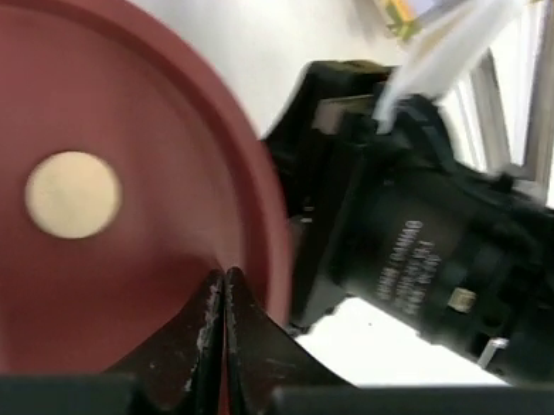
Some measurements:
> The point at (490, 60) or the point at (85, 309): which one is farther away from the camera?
Of the point at (490, 60) and the point at (85, 309), the more remote from the camera is the point at (490, 60).
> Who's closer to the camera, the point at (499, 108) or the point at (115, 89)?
Comparing the point at (499, 108) with the point at (115, 89), the nearer to the camera is the point at (115, 89).
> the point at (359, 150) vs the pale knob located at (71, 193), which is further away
Depth comparison of the point at (359, 150) and the pale knob located at (71, 193): the farther is the point at (359, 150).
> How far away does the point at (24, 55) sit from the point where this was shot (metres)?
In this image, the depth of the point at (24, 55) is roughly 0.132 metres.
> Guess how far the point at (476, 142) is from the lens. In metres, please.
Along the camera's viewing axis, the point at (476, 142) is 0.412 metres out.
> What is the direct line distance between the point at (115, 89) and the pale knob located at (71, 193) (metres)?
Between the point at (115, 89) and the pale knob located at (71, 193), the distance is 0.029 metres.
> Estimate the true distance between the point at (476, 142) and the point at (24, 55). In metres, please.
The distance of the point at (476, 142) from the point at (24, 55) is about 0.347 metres.
